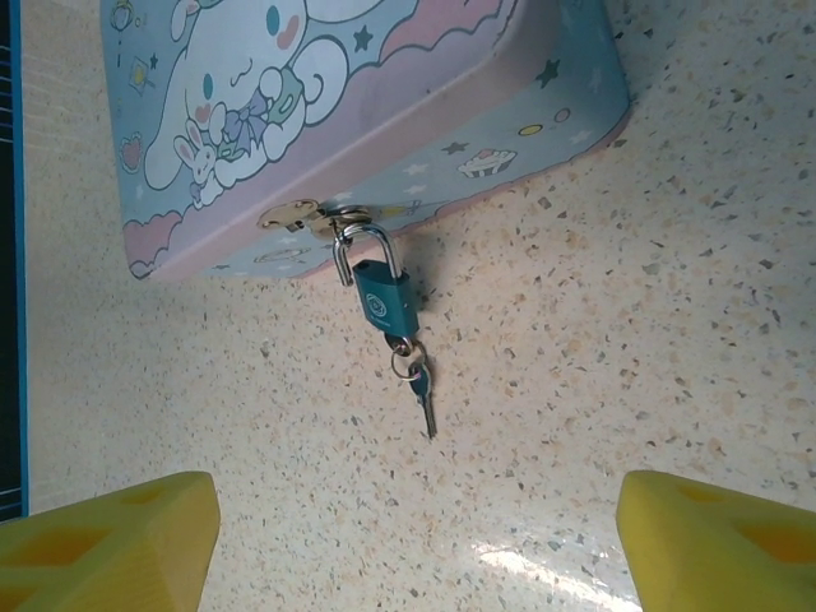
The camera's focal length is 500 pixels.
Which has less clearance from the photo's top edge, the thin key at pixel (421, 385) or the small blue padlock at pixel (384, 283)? the small blue padlock
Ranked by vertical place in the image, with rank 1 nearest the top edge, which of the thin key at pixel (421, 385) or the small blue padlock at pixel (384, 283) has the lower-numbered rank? the small blue padlock
